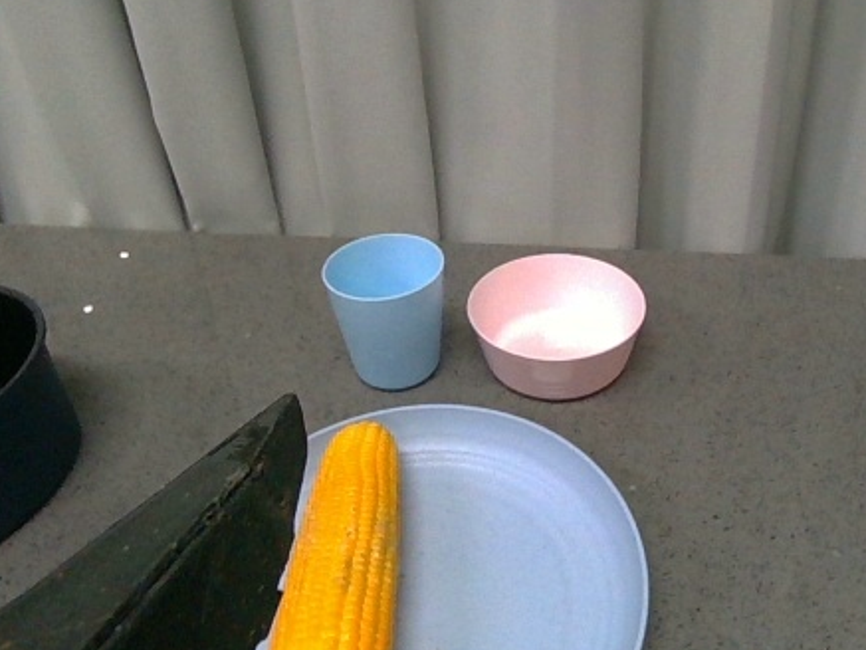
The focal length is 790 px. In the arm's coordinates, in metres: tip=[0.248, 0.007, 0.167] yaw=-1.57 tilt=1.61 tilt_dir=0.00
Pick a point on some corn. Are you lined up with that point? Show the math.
Corn: pixel (331, 649)
Going straight down, the gripper lands: below the image
Error right in the image ≈ -0.102 m
Error up in the image ≈ 0.124 m
Image right, in the arm's axes = (cos(yaw), sin(yaw)) = (cos(-1.57), sin(-1.57)) = (0.001, -1.000)
Image up, in the arm's axes = (-sin(yaw), cos(yaw)) = (1.000, 0.001)
Move = error right × image right + error up × image up = -0.102 × (0.001, -1.000) + 0.124 × (1.000, 0.001) = (0.124, 0.102) m
Goal = tip + move = (0.248, 0.007) + (0.124, 0.102) = (0.372, 0.109) m
Distance to move = √(0.124² + 0.102²) = 0.161 m
Lined up (within 0.02 m)? 0.161 ≥ 0.02, so no
